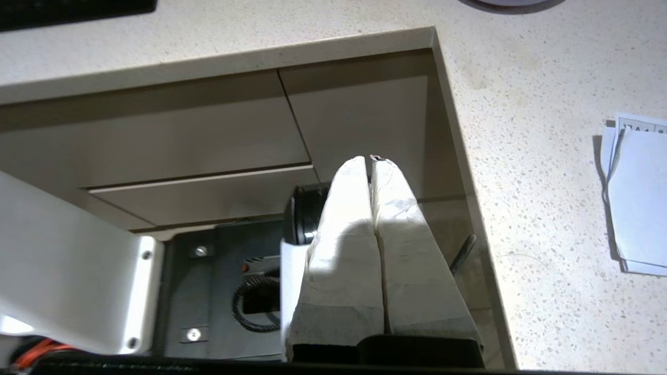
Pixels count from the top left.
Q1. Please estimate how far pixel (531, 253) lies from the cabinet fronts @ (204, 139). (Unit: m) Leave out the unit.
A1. 0.591

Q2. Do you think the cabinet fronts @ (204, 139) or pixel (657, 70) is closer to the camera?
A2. pixel (657, 70)

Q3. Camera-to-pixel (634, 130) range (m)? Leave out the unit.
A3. 0.361

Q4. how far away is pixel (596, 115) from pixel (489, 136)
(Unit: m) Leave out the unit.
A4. 0.117

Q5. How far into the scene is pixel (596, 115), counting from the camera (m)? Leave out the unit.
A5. 0.377

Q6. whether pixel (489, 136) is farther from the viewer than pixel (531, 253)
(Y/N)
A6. Y

